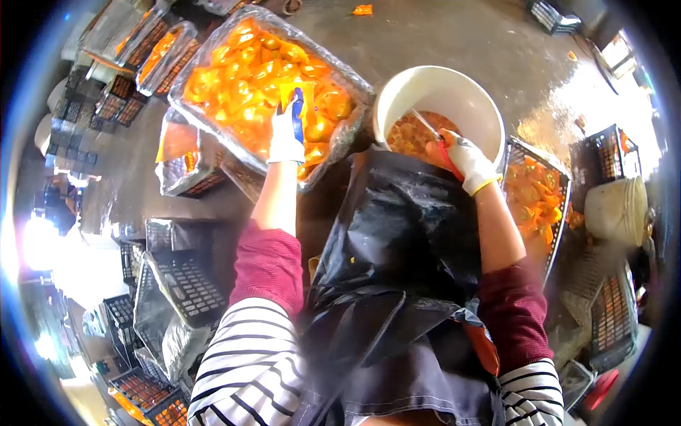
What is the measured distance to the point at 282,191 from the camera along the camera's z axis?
0.355 m

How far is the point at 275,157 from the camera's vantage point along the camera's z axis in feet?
1.201

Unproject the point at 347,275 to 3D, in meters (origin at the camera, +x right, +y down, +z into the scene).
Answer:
(0.010, 0.121, 0.374)

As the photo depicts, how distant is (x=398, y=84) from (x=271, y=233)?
1.468ft

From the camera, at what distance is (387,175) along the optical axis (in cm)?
35.0

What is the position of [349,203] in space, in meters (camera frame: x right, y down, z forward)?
(0.012, -0.007, 0.371)

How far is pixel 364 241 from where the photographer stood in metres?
0.370

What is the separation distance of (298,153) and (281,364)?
1.106 feet

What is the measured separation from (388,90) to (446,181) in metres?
0.267

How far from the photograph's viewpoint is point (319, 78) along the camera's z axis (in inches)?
19.87

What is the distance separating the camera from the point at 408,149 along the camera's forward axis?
2.176 ft

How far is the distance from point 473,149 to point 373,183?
0.194 meters

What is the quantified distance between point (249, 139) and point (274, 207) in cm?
25.1

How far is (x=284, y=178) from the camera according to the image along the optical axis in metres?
0.364

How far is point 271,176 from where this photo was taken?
1.159 ft

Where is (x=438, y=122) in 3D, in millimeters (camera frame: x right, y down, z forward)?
(312, -273, 622)

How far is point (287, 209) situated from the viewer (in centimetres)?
35.4
